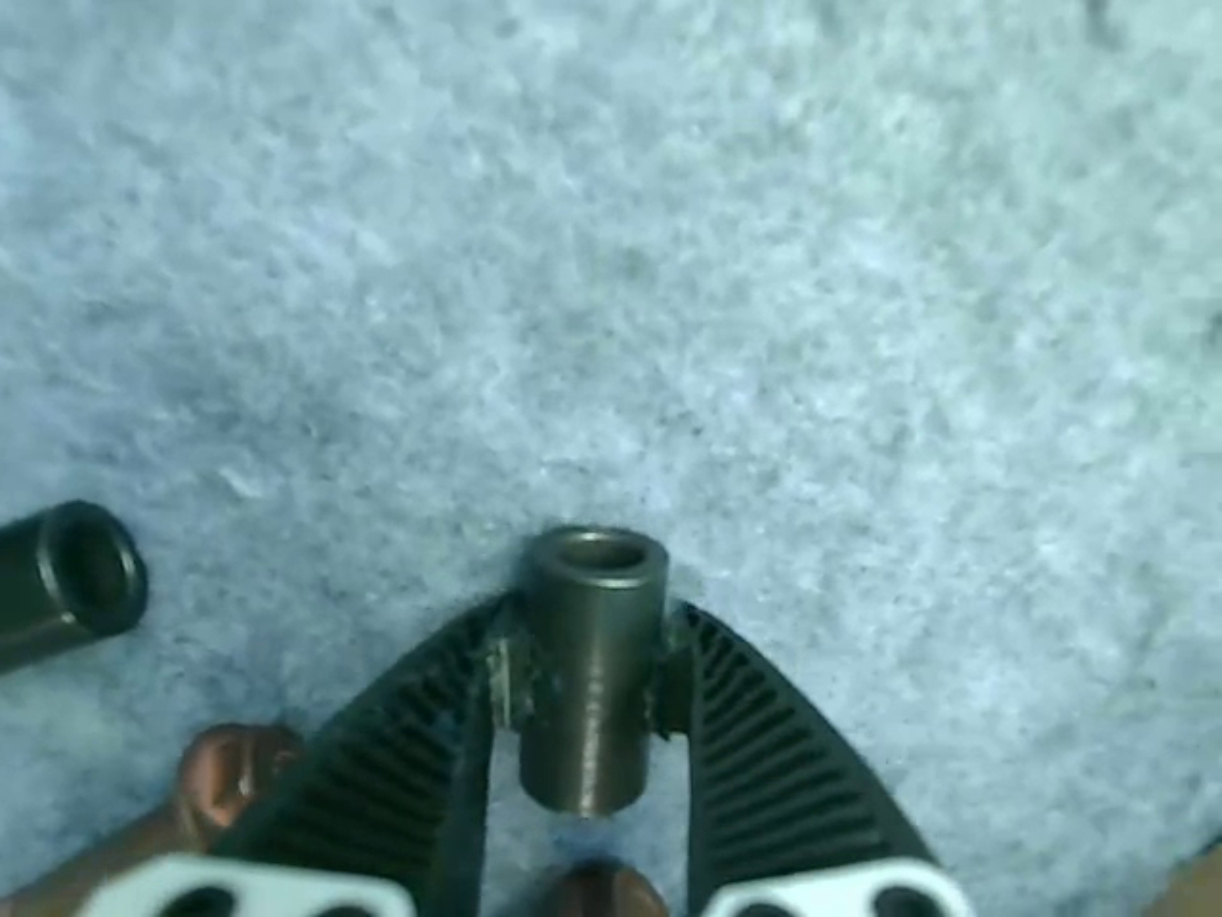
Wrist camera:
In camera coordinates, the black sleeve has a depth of 105 millimetres.
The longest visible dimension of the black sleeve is 37 millimetres.
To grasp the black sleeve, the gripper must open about 17 millimetres.
